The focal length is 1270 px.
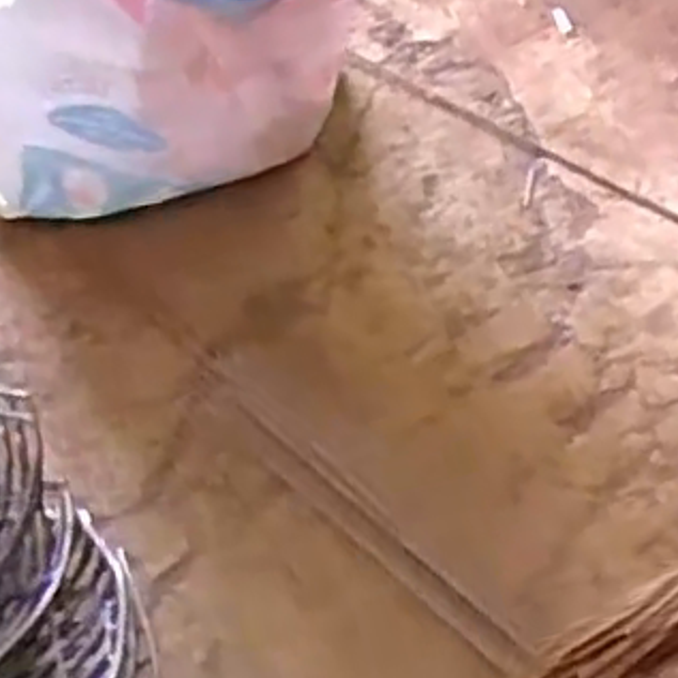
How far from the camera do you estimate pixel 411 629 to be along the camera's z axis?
3.325ft

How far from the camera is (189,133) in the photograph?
115.2 centimetres

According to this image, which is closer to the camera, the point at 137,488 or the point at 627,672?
the point at 627,672

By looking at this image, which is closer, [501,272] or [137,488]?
[137,488]

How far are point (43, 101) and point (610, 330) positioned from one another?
550 mm

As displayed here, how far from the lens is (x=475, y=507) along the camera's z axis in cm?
107.8

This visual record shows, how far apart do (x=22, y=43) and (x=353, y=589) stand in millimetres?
514

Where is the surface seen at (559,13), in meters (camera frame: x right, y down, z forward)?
(0.243, -0.358, 1.404)

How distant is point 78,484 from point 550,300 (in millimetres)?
464

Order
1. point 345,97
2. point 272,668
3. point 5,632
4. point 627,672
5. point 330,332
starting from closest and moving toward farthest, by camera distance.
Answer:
1. point 627,672
2. point 5,632
3. point 272,668
4. point 330,332
5. point 345,97

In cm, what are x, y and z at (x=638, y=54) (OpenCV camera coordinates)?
(32.5, -30.9, 138.3)

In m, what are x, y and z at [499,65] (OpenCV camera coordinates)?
(0.172, -0.294, 1.368)

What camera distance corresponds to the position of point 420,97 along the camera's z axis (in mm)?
1333

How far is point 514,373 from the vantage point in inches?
45.02

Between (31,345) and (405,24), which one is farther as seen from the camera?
(405,24)

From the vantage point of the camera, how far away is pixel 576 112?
1.336 metres

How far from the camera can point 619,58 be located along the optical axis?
1380 millimetres

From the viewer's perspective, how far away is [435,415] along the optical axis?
1111 mm

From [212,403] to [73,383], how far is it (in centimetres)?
13.6

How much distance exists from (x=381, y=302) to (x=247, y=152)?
0.193 meters

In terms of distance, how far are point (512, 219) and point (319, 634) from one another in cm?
47.0

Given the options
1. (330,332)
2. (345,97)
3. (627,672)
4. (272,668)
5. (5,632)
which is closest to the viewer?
(627,672)

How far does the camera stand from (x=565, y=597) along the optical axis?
3.404 feet
